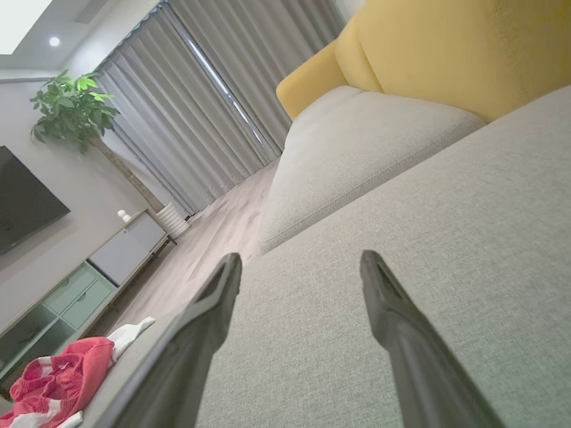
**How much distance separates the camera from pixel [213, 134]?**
3.80 m

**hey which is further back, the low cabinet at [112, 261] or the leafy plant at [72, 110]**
the leafy plant

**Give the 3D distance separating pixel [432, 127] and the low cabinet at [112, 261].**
2.55 m

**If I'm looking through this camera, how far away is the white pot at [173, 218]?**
3.44 m

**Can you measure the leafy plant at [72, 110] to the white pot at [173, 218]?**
1.38 m

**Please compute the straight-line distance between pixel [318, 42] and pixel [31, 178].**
3.06 m

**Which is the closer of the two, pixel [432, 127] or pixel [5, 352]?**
pixel [432, 127]

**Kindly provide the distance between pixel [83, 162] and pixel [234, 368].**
3.64 m

